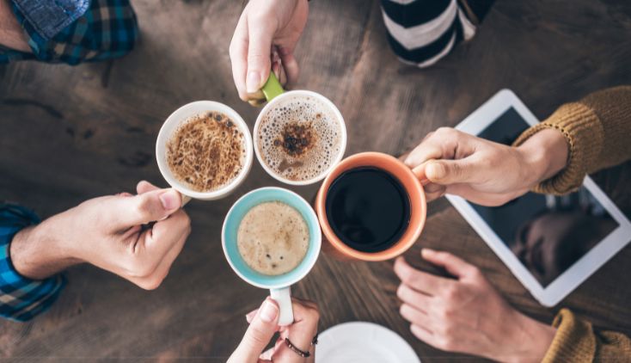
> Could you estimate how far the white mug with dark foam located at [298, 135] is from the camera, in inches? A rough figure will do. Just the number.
19
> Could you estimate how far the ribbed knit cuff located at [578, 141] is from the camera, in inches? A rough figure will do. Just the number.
20
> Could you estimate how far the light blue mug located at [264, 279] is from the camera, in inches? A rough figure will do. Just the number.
18
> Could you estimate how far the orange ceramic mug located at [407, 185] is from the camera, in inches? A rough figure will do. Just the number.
18
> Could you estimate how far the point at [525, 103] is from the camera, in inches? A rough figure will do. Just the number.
23
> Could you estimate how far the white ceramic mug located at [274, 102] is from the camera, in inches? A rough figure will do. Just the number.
18
